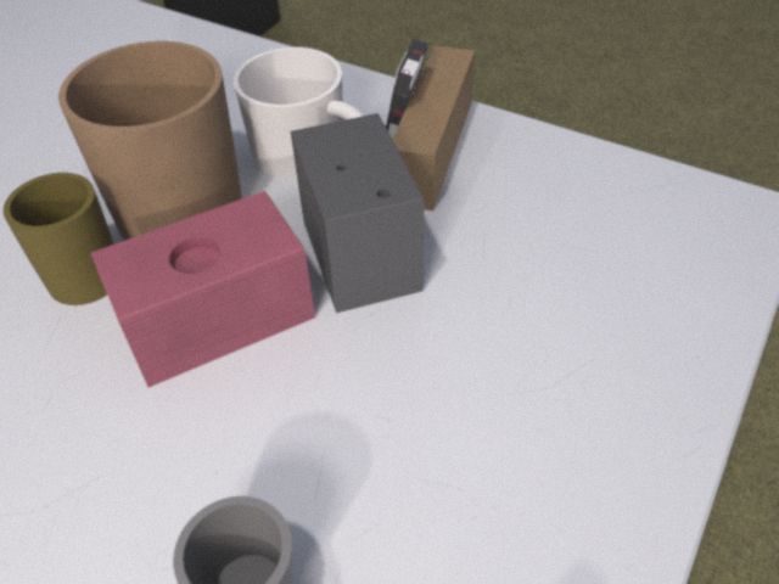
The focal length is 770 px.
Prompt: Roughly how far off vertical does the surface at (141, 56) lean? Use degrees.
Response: 1

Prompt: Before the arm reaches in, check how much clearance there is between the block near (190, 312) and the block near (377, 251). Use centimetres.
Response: 1.3

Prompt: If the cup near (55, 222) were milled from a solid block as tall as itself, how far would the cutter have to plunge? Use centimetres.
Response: 6.1

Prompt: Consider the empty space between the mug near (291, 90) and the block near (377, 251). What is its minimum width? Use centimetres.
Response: 2.4

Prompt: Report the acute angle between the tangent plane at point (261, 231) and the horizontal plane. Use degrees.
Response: 0

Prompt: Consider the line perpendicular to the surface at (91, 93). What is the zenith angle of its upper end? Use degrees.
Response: 88

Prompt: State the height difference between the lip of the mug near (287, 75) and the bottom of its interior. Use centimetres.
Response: 5.3

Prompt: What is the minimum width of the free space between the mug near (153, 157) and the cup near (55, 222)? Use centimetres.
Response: 0.8

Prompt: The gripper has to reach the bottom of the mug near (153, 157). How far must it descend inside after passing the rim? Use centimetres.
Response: 9.6

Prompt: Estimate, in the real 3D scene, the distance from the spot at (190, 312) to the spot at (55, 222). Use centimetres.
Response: 13.2

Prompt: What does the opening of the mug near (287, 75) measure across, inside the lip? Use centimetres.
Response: 6.7

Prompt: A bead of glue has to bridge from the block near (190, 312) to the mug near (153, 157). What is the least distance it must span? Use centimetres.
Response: 3.3

